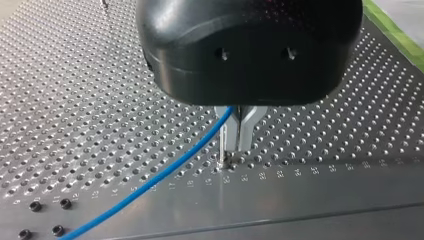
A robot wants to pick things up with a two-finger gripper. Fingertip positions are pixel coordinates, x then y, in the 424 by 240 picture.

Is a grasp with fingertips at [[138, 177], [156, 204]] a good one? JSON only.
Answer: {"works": true}

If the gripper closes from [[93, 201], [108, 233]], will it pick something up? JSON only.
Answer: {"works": false, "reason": "off_balance"}

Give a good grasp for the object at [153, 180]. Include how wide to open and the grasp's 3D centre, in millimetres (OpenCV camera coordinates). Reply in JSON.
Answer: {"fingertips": [[146, 175], [159, 196]], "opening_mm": 33, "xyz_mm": [-67, 60, 325]}

